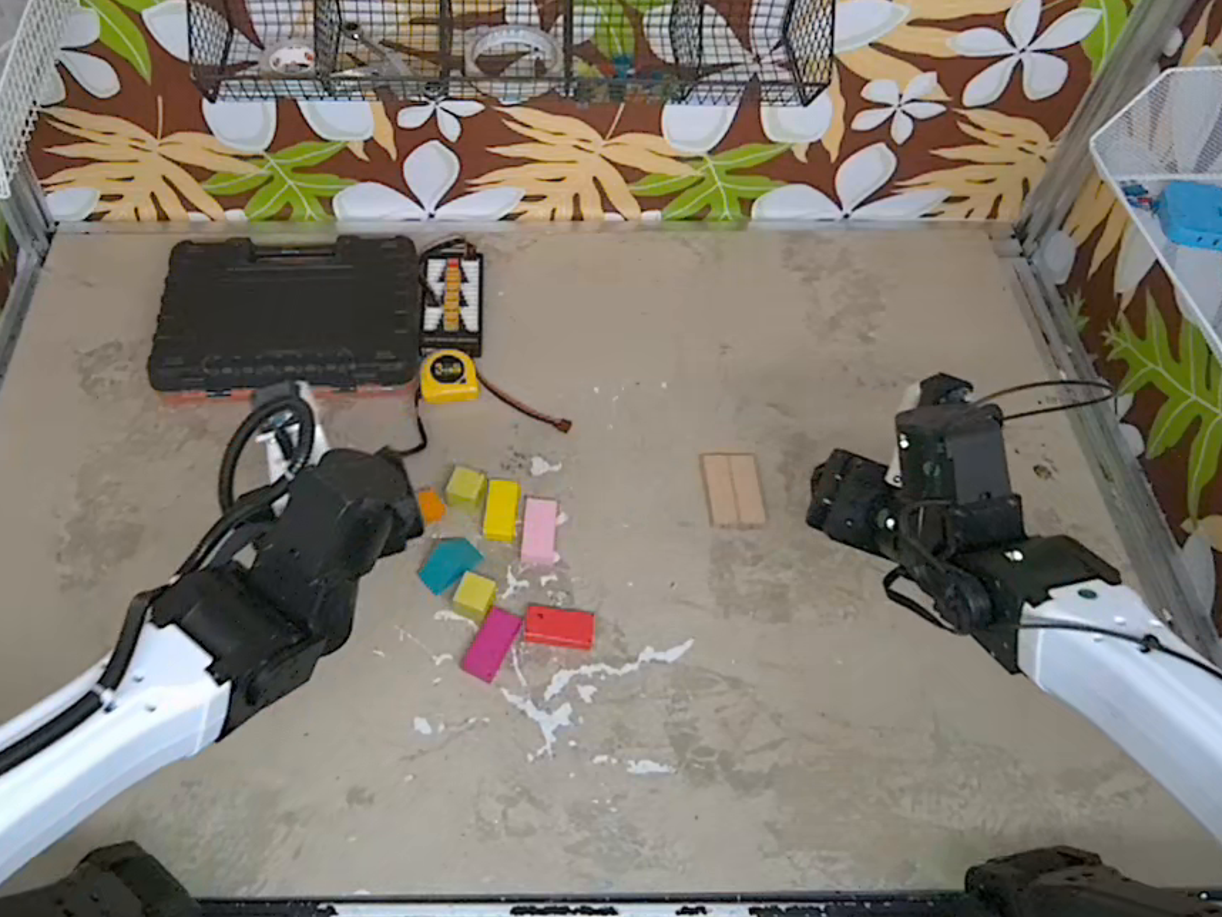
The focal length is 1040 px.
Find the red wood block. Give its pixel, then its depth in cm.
(564, 628), 92.0 cm
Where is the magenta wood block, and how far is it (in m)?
(486, 652), 0.904 m
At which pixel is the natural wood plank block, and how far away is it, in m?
(734, 493), 0.990 m
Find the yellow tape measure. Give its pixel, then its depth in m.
(447, 375), 1.070 m
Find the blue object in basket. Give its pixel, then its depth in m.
(1204, 217), 0.874 m
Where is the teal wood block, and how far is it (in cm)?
(443, 560), 96.8 cm
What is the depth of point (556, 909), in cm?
78.7
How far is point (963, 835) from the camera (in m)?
0.820
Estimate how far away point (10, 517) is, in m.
0.996
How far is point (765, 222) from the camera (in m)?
1.254
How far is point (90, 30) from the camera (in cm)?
105.5
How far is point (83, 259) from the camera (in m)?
1.215
